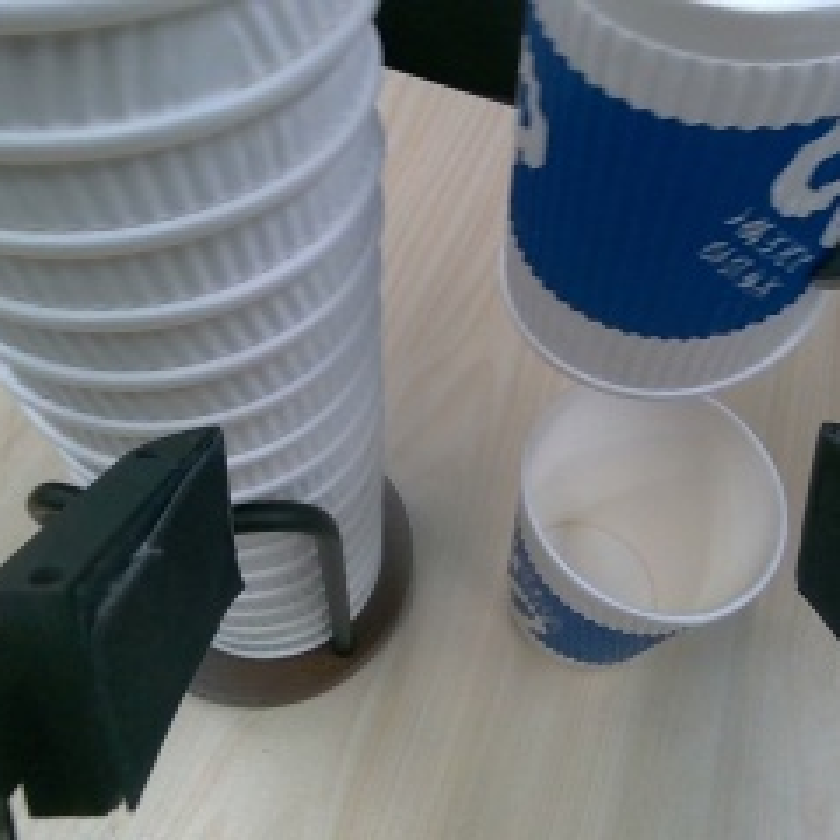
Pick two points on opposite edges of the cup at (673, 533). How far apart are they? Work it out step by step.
Real size ≈ 7.7 cm
Opposite edges: (517, 521), (782, 543)
Size in pixels = √((782 - 517)² + (543 - 521)²) = 266 px
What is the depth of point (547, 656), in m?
0.281
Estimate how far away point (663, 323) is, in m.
0.145
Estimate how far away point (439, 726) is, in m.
0.264
